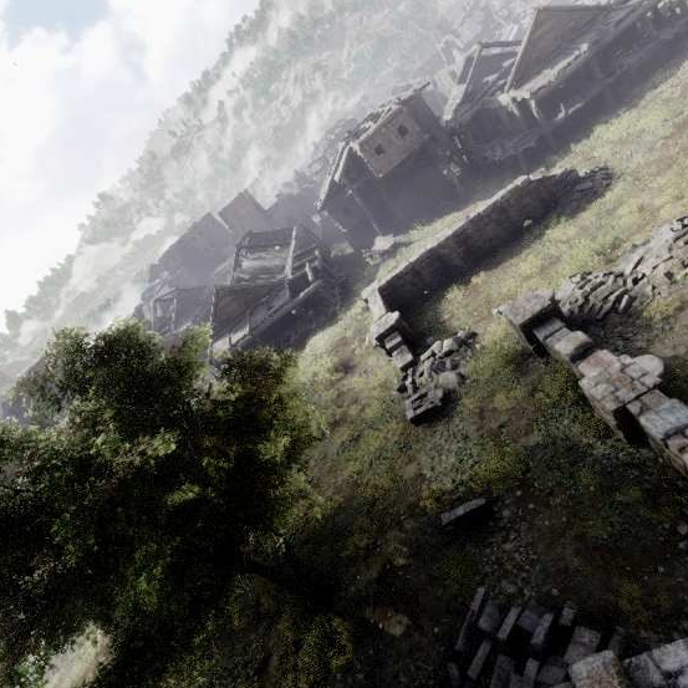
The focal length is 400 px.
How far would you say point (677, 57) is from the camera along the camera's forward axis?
25.6 metres

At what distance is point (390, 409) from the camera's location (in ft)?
56.2

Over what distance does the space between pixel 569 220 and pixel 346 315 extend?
14.4 m

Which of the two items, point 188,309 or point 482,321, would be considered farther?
point 188,309

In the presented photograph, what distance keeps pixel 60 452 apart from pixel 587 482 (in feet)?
37.1

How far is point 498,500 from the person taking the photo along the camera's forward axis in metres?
10.7

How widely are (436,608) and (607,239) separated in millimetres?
15381

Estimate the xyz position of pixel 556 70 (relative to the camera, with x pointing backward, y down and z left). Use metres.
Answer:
(-26.31, -18.62, -14.47)

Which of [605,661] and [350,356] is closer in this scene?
[605,661]

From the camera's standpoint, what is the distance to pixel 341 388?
2106 centimetres

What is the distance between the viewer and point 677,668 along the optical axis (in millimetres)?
5046

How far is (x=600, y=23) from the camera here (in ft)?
87.9

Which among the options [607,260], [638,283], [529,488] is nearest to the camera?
[529,488]

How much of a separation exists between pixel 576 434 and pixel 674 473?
2.41 metres

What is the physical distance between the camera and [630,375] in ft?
30.7

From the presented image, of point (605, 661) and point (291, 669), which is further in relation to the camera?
point (291, 669)

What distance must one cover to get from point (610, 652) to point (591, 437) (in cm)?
614

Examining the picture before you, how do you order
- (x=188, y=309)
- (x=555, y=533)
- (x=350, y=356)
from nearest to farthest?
1. (x=555, y=533)
2. (x=350, y=356)
3. (x=188, y=309)

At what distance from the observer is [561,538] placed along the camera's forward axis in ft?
29.4

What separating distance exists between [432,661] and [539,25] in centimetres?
3643

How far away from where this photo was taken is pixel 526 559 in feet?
30.1

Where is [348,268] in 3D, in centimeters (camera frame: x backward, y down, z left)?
(-3902, -754, -54)

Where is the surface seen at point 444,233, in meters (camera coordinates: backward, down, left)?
(-22.29, -6.31, -5.74)
